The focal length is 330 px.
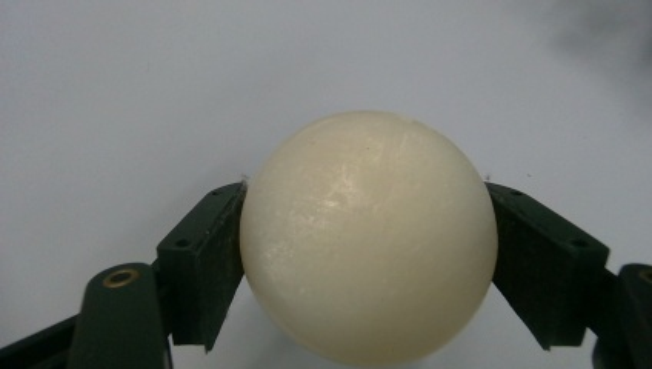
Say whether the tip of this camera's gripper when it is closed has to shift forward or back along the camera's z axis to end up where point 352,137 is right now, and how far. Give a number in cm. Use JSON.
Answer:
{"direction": "back", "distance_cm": 3.4}

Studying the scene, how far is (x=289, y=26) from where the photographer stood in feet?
0.700

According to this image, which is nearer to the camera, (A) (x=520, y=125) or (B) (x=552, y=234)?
(B) (x=552, y=234)

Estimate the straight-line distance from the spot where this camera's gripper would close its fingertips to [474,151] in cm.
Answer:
9.9

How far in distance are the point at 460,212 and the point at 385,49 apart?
16.0 centimetres

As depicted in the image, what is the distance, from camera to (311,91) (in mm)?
192

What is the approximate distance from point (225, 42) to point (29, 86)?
11.3 cm

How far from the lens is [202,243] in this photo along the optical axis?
0.224ft

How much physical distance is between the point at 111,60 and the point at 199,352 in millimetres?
174

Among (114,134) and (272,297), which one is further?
(114,134)

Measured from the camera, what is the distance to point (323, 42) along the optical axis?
208 mm

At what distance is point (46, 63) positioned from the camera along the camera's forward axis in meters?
0.197

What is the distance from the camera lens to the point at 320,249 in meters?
0.072

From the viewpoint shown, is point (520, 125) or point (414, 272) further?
point (520, 125)

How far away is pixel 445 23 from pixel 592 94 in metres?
0.098

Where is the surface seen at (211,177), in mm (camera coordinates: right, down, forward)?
(-57, -3, 168)

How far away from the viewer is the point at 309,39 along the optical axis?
8.23 inches

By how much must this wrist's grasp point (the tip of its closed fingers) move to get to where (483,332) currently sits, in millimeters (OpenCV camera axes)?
(58, 57, 29)

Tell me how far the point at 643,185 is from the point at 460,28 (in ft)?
0.446

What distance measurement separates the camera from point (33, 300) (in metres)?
0.143

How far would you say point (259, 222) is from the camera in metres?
0.078

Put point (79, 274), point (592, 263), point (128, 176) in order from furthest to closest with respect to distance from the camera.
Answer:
1. point (128, 176)
2. point (79, 274)
3. point (592, 263)

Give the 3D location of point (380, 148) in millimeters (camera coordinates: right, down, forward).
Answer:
(13, -8, 77)

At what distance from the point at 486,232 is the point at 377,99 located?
0.128 meters

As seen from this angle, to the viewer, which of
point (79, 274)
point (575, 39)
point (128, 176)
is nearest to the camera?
point (79, 274)

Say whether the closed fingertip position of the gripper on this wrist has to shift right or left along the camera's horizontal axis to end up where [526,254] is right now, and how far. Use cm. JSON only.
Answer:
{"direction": "right", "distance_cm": 3.6}

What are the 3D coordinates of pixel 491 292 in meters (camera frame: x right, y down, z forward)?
(0.075, 0.049, 0.149)
